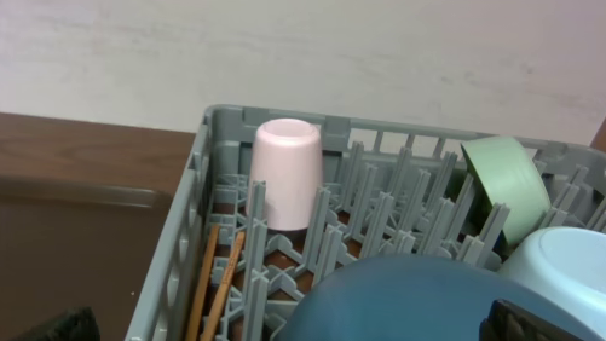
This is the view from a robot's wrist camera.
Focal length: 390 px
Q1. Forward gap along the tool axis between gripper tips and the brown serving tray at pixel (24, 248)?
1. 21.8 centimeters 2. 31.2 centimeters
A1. 1

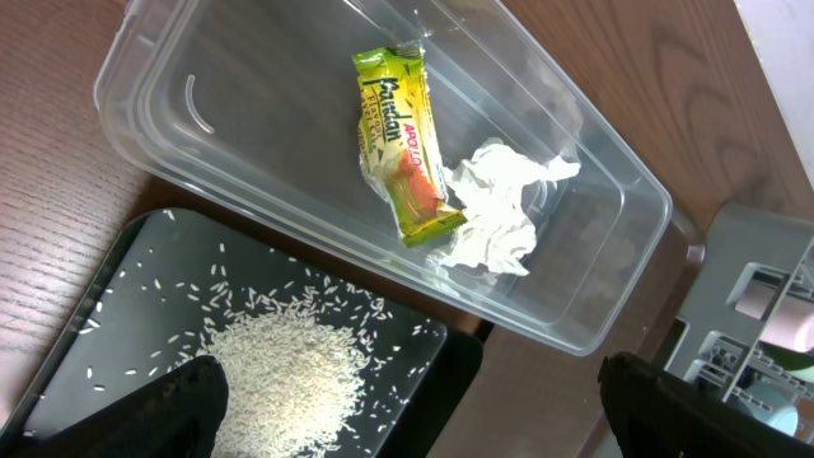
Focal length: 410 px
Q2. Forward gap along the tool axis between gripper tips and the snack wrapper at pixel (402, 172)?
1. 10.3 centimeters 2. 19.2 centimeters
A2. 2

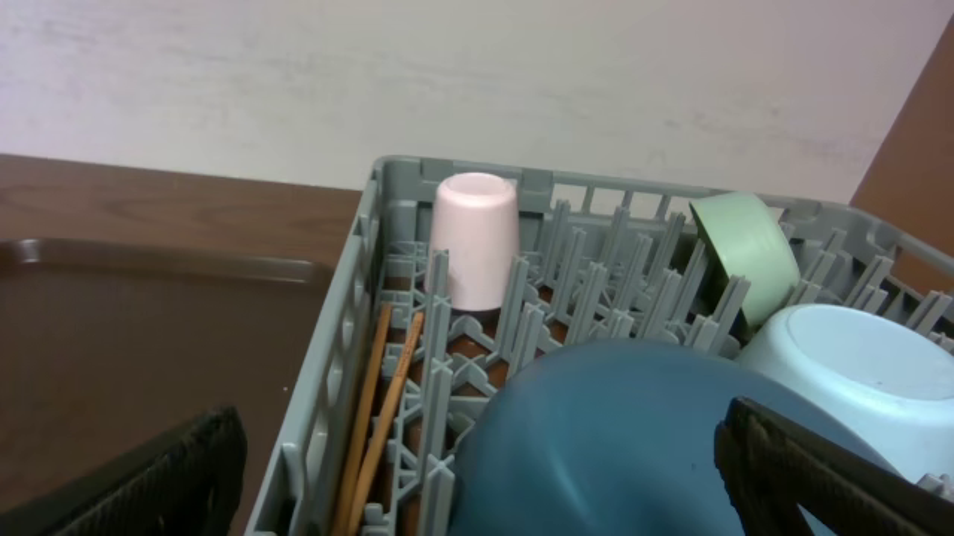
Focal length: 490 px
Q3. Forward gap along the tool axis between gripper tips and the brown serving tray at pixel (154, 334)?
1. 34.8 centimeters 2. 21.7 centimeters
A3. 2

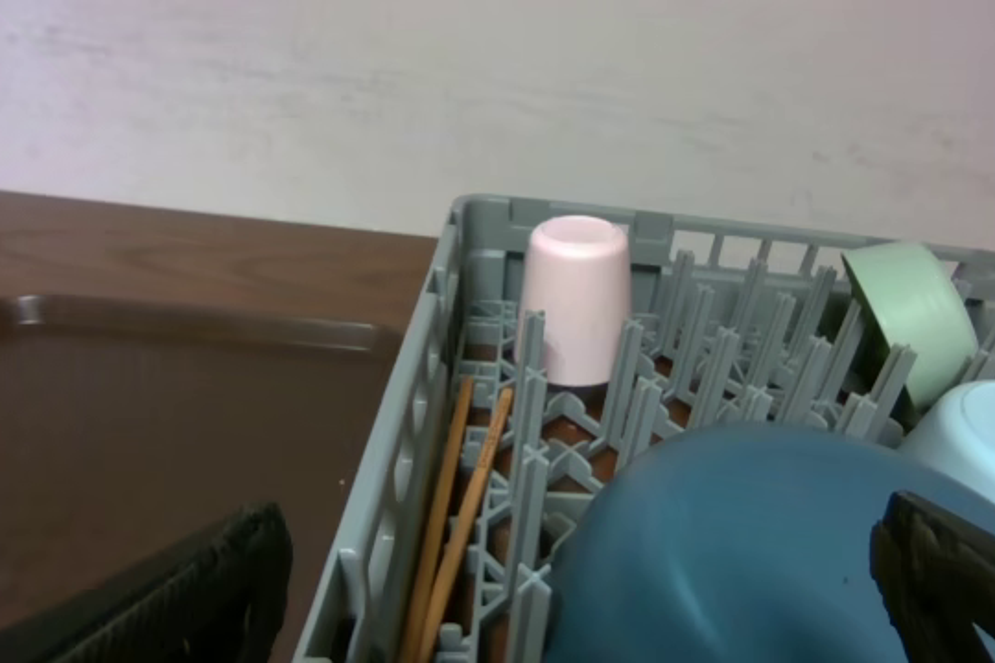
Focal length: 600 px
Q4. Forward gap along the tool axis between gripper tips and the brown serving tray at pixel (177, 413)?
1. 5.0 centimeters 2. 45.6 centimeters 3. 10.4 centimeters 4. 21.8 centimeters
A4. 4

